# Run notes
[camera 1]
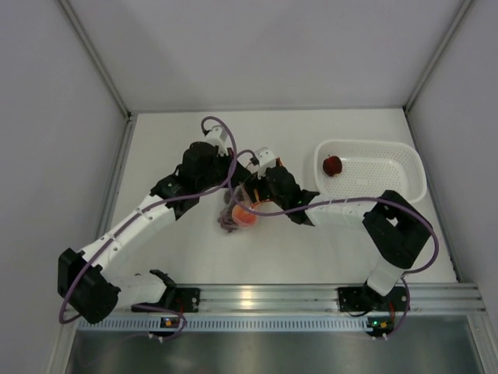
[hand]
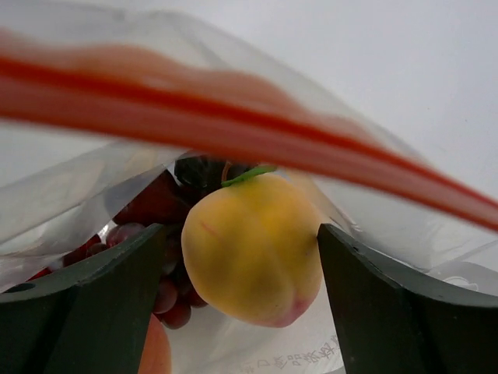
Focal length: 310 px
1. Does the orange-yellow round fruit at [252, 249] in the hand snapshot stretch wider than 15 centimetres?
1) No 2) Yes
1) No
